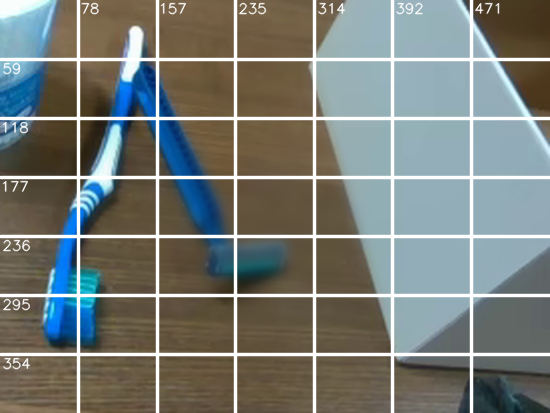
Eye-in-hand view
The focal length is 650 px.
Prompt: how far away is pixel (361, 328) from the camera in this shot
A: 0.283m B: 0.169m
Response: A

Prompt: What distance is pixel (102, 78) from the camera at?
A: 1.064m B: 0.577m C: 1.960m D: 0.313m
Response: D

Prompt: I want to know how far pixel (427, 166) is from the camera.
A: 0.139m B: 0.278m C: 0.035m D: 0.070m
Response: B

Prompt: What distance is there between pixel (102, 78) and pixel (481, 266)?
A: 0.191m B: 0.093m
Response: A

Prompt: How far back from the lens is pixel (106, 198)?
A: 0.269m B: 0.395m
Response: A

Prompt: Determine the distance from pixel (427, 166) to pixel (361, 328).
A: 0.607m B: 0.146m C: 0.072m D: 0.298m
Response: C

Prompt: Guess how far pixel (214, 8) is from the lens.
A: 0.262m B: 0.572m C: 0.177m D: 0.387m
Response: D

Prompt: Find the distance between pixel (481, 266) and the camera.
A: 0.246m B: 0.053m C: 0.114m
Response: A

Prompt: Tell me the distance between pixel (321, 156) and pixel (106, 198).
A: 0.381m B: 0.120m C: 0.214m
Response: B

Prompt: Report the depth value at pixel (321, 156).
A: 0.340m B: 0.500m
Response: A

